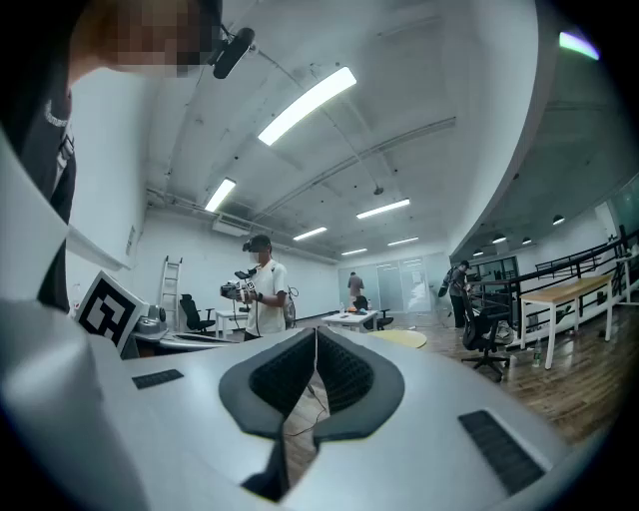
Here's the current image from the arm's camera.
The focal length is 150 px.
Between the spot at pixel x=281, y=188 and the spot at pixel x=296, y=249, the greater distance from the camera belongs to the spot at pixel x=296, y=249.
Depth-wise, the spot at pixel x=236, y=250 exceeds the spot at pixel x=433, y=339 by 2.03 m.
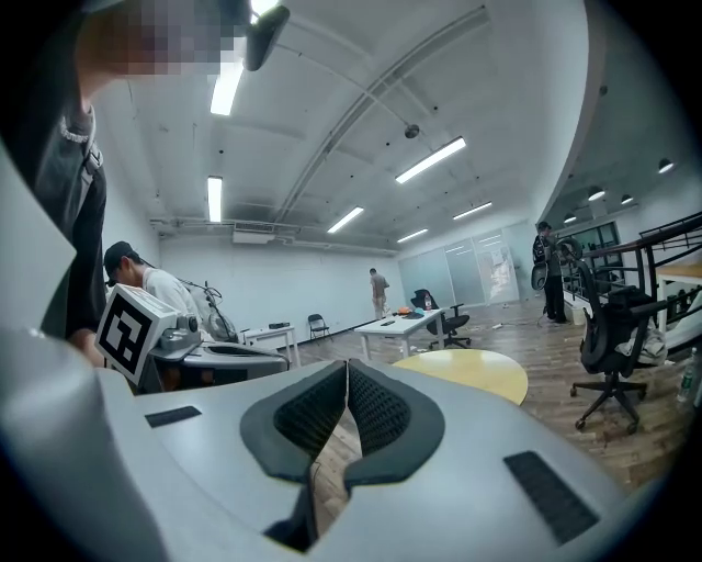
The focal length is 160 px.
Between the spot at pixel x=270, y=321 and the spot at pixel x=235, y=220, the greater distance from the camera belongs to the spot at pixel x=270, y=321.
